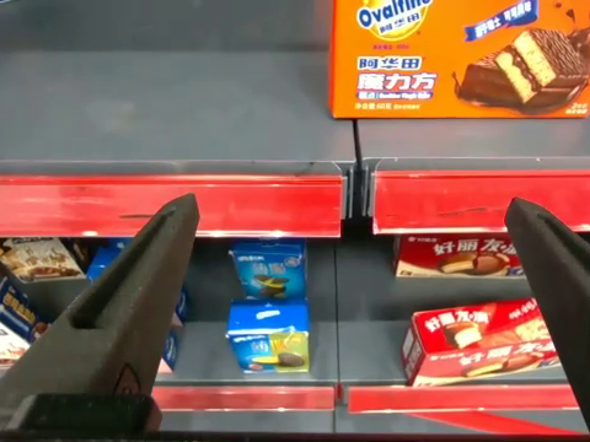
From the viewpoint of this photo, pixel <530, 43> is 8.6 in away.
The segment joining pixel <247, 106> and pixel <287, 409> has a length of 18.3 in.
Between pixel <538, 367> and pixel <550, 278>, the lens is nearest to pixel <550, 278>.
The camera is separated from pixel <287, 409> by 23.0 in.
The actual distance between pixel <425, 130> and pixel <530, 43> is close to 3.0 in.
